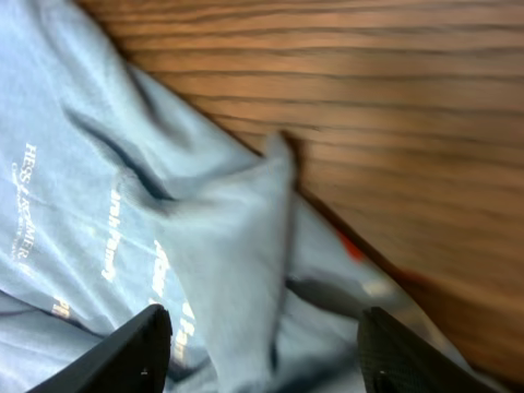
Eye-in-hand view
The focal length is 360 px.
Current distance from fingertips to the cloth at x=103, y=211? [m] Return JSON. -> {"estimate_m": 0.13}
